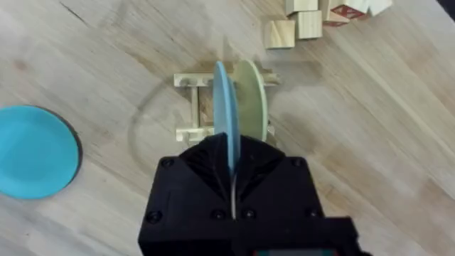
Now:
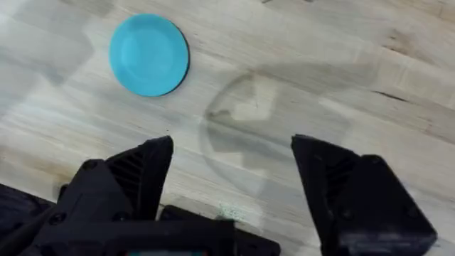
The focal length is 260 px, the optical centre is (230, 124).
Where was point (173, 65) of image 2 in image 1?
[55, 170]
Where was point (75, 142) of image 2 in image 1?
out of view
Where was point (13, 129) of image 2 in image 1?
out of view
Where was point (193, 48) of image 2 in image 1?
[86, 157]
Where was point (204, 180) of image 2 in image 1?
out of view
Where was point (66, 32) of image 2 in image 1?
out of view
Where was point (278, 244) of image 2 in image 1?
out of view
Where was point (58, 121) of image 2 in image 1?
out of view
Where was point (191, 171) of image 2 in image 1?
out of view
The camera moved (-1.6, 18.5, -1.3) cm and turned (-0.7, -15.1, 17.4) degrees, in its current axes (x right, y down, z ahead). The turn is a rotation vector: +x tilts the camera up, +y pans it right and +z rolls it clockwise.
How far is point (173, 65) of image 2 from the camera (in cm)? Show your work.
Same point in image 1: (55, 170)
Lens distortion: small
With the camera's turn undone = (55, 170) rotated by (0.7, 15.1, -17.4) degrees = (158, 196)
Parallax in y = 196 − 65 = 131 px
Pixels from centre = 196 − 124 = 72 px
Depth = (focal length × move down − pixels from centre × move ahead) / parallax = (260 × 18.5 − 72 × (-1.3)) / 131 = (4810 − (-93.6)) / 131 = 4903.6 / 131 = 37.4 cm
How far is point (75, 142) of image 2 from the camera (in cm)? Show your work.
Same point in image 1: out of view, so can't triangulate
Depth by eye ≈ 41.2 cm
